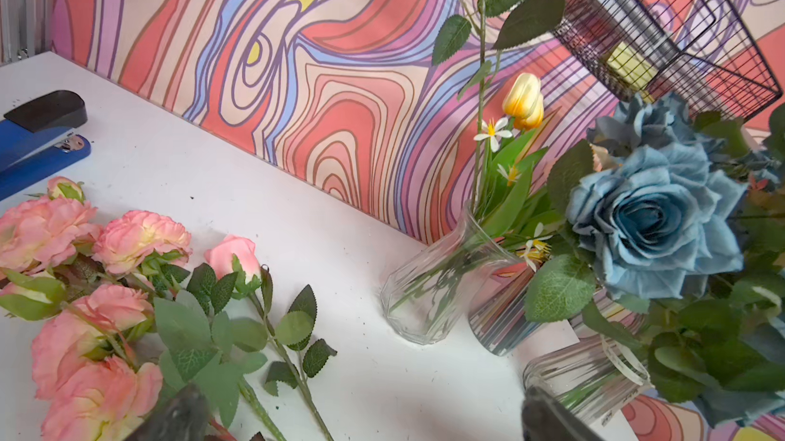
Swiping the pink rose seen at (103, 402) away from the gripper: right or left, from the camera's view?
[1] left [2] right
[1] left
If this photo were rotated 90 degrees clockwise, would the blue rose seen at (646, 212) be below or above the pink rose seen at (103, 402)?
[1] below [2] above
[1] below
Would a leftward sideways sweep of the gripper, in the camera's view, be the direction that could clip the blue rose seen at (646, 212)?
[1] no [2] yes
[1] no
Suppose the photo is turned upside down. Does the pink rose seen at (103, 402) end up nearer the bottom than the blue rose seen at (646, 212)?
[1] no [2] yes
[1] no
